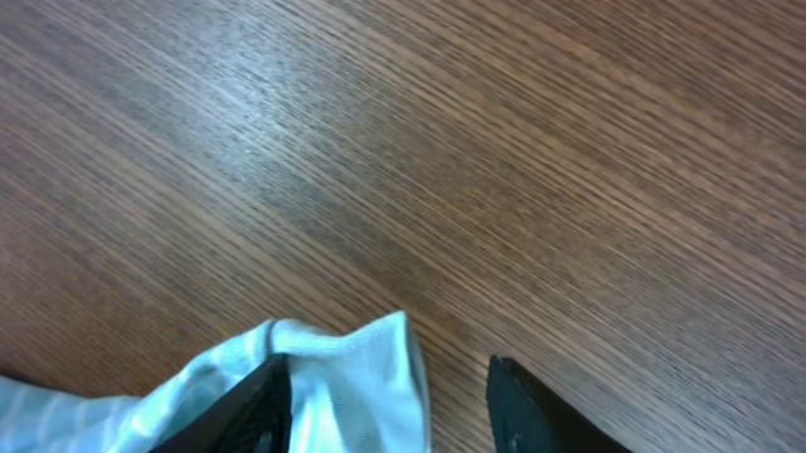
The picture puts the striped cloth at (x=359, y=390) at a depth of 0.123 metres.
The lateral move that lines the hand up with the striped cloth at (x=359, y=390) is 0.012 metres to the left.
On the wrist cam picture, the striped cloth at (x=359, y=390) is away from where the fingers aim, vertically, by 0.025 metres down.
